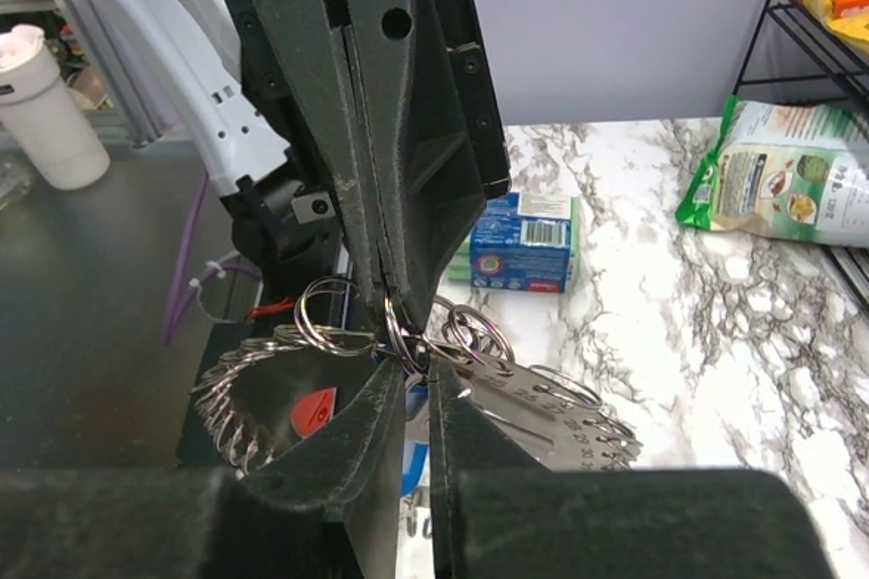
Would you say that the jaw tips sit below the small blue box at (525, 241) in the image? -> Yep.
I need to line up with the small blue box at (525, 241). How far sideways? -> My estimate is 3.3 inches to the right.
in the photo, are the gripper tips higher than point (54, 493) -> Yep.
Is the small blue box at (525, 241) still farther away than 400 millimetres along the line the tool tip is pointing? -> Nope
